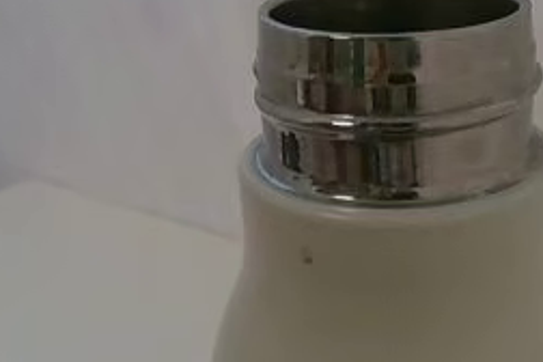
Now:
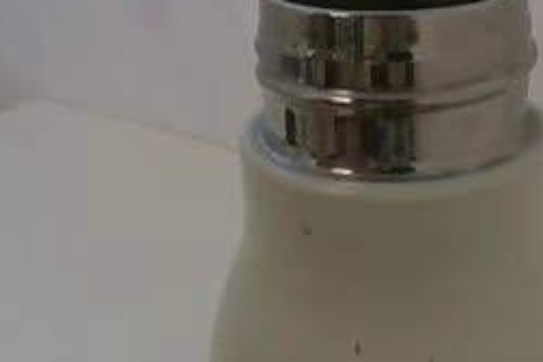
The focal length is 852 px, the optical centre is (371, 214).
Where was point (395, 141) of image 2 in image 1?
moved
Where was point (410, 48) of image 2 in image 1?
moved
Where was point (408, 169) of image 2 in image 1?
moved
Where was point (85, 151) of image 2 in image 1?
[76, 232]
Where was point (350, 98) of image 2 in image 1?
moved
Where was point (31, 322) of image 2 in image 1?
out of view
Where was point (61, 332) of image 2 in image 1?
out of view
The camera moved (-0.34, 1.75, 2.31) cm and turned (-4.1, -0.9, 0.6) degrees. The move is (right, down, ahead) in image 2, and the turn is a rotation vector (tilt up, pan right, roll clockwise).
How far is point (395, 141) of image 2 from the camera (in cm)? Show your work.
Match in image 1: it moved, so can't triangulate
Estimated depth ≈ 11.8 cm
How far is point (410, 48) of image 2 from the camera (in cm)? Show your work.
Match in image 1: it moved, so can't triangulate
Estimated depth ≈ 11.4 cm
